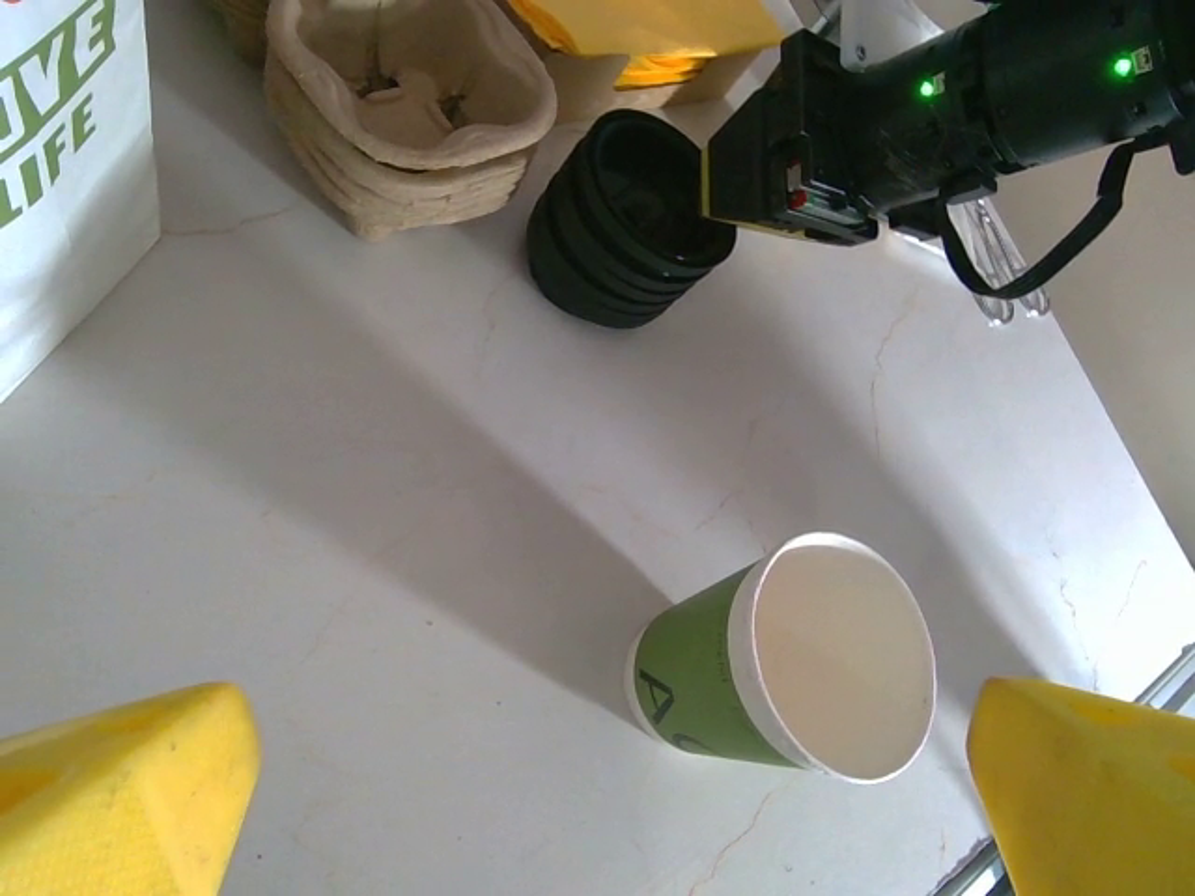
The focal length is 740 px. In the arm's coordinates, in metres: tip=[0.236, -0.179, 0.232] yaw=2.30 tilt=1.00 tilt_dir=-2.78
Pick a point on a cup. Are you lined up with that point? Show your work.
Cup: at (798, 663)
Spot straight below the gripper: (327, 775)
Error right in the picture ≈ 0.187 m
Error up in the picture ≈ 0.046 m
Picture right, in the arm's axes = (cos(yaw), sin(yaw)) = (cos(2.30), sin(2.30)) = (-0.666, 0.746)
Picture up, in the arm's axes = (-sin(yaw), cos(yaw)) = (-0.746, -0.666)
Move = error right × picture right + error up × picture up = 0.187 × (-0.666, 0.746) + 0.046 × (-0.746, -0.666) = (-0.159, 0.109) m
Target = tip + move = (0.236, -0.179) + (-0.159, 0.109) = (0.077, -0.070) m
Distance to move = √((-0.159)² + 0.109²) = 0.193 m
Lined up (within 0.02 m)? 0.193 ≥ 0.02, so no
